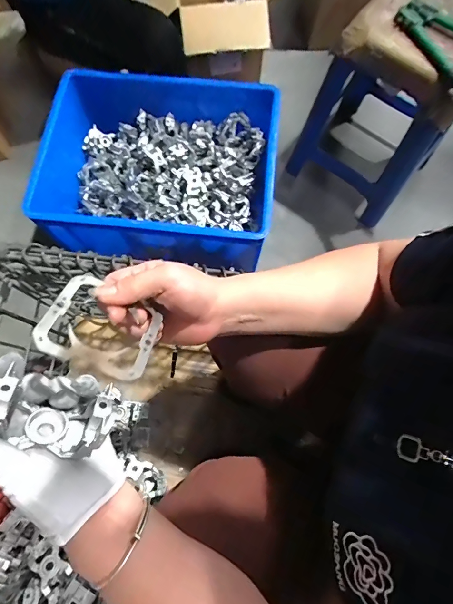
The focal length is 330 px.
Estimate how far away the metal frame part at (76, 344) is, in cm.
24.0
